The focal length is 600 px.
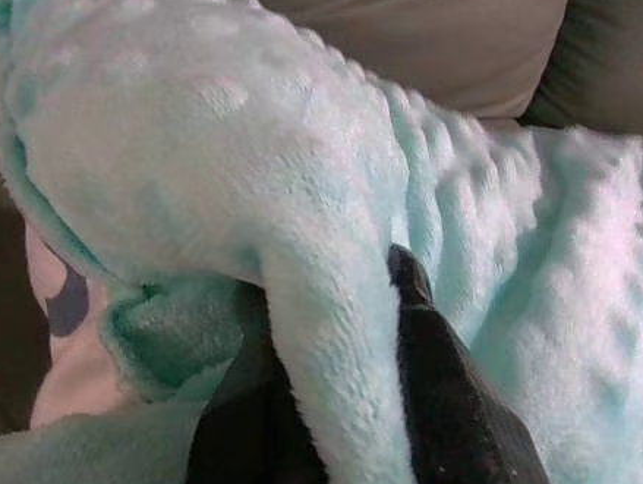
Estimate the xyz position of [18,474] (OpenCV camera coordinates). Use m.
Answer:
(-0.039, 0.030, 0.075)

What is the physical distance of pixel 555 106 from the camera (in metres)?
0.588

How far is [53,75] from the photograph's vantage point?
10.7cm

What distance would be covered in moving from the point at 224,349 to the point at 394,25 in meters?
0.392

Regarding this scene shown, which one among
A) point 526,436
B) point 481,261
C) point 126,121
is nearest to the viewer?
point 526,436

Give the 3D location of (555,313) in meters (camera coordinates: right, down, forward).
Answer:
(0.044, 0.013, 0.112)

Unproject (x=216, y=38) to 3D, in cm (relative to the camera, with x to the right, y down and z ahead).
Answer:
(-1.9, -3.7, 10.9)

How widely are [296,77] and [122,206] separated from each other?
1.41 inches

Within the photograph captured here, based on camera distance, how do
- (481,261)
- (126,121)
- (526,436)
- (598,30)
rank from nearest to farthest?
(526,436)
(126,121)
(481,261)
(598,30)

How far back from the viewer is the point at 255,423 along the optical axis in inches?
2.43

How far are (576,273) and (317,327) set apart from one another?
8.1cm

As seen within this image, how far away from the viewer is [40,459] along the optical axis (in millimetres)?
77

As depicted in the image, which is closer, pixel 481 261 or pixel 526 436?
pixel 526 436

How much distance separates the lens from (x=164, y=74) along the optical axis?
0.092 m

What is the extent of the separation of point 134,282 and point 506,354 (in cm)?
6.4

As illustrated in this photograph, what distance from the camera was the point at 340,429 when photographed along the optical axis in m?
0.058

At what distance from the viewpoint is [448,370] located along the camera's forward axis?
6.5cm

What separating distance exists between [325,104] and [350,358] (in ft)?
0.163

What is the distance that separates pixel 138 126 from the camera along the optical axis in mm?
87

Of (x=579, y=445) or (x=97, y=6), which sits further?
(x=97, y=6)

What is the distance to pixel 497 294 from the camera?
11.8cm

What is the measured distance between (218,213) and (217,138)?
0.011 metres

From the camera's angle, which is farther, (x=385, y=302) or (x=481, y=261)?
(x=481, y=261)
